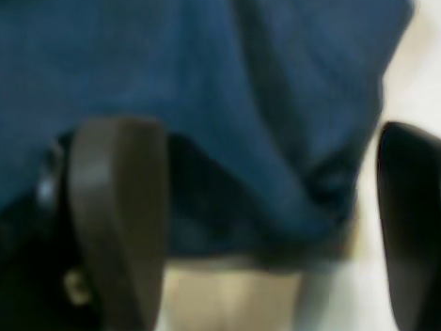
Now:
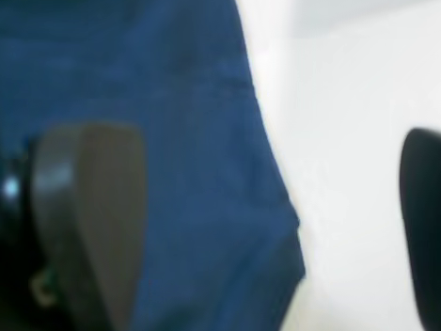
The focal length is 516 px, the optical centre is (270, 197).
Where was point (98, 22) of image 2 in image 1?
out of view
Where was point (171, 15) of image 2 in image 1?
out of view
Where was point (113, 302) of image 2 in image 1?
on the gripper
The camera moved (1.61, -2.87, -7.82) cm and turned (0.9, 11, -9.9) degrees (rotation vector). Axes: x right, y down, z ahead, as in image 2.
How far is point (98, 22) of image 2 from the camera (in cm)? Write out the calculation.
In image 1: out of view, so can't triangulate
Estimated depth ≈ 19.1 cm
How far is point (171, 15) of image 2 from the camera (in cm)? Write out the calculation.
In image 1: out of view, so can't triangulate
Estimated depth ≈ 20.0 cm
